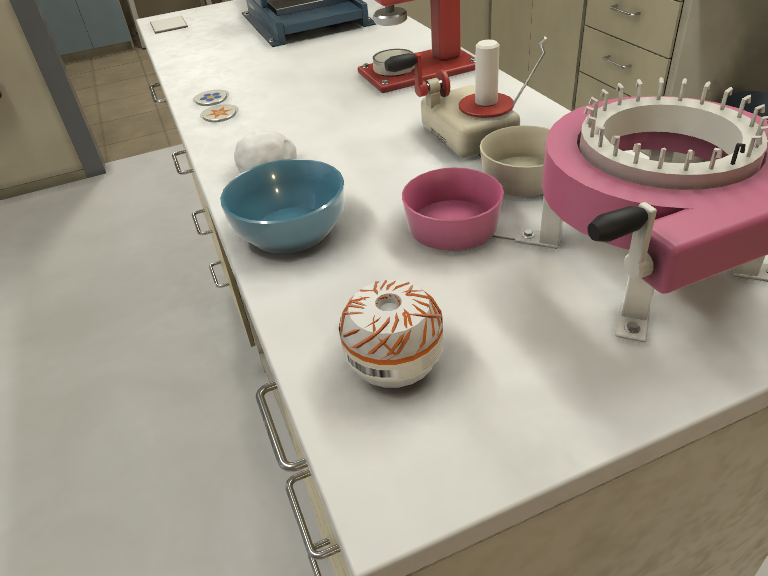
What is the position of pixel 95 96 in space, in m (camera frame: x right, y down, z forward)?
(-1.666, -1.106, 3.586)

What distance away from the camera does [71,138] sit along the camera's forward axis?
2687mm

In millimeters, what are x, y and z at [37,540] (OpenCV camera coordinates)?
(-802, 584, 1437)

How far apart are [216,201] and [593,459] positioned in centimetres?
59.6

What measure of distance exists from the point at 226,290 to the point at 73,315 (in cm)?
50.7

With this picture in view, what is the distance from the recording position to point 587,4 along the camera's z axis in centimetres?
243.3

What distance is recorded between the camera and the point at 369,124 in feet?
3.298

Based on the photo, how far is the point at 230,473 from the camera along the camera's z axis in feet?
5.030

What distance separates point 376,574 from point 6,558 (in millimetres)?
1348

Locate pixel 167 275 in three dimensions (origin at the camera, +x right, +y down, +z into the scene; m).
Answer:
(-0.763, -0.044, 2.188)

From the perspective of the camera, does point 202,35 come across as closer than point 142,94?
Yes

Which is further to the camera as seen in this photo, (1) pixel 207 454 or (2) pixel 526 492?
(1) pixel 207 454

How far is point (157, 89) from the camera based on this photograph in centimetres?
358.8

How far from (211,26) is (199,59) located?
0.757 ft

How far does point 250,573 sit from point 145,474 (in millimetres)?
406

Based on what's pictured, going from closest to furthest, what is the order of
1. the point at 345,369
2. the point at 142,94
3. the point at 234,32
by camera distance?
the point at 345,369 → the point at 234,32 → the point at 142,94

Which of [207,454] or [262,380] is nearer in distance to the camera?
[207,454]

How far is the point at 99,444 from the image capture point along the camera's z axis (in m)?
1.637

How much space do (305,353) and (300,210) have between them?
0.259 m

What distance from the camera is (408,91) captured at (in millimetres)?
1095

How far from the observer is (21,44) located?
2431mm

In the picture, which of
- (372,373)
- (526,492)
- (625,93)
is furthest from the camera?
(625,93)

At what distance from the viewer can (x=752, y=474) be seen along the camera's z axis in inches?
25.24
